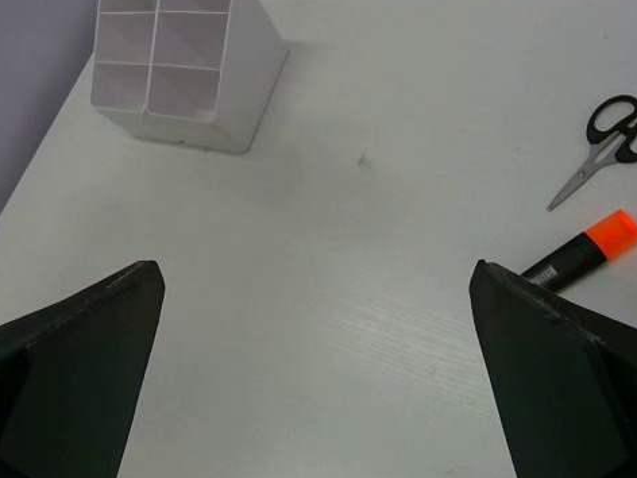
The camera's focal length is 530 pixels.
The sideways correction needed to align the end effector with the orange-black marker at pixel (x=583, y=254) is 0.20 m right.
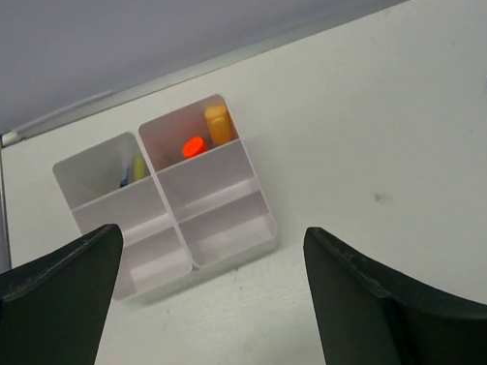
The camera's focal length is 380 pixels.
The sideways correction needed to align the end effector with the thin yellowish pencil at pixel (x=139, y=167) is 0.09 m left.
